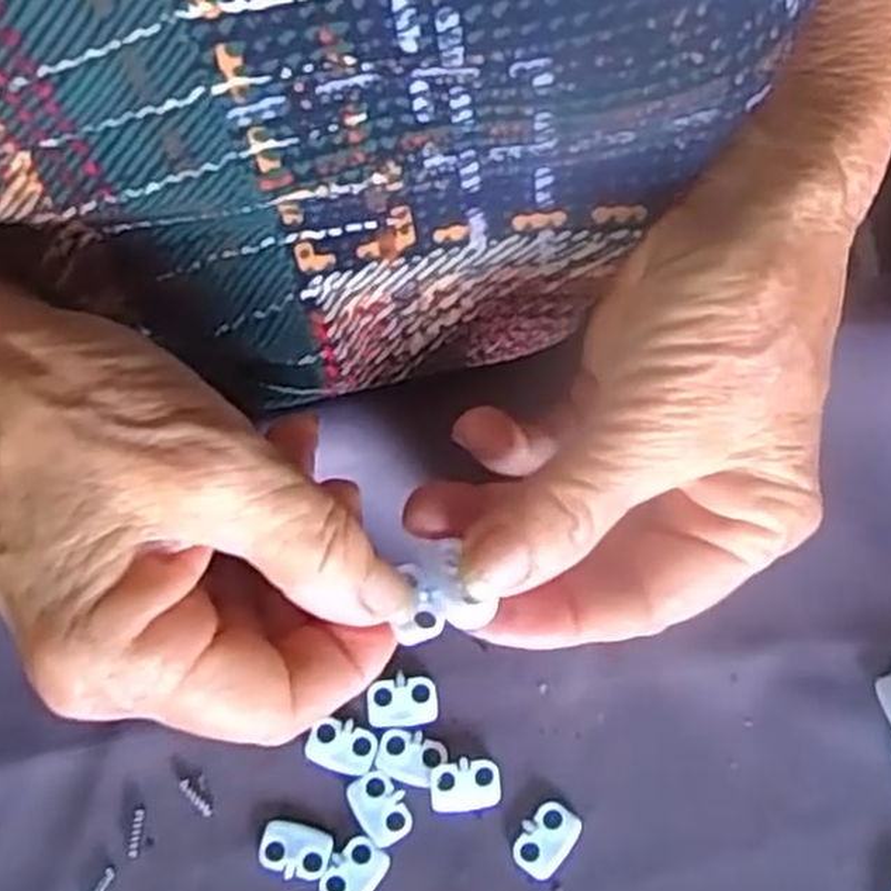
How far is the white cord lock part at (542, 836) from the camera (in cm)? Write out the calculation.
Endpoints: (568, 808), (521, 870)
Real size ≈ 2.0 cm
Size in pixels = √((568 - 521)² + (870 - 808)²) = 78 px
Focal length ≈ 990 px
Distance from the camera = focal length × real size / size in pixels = 990 × 2.0 / 78 = 25.4 cm
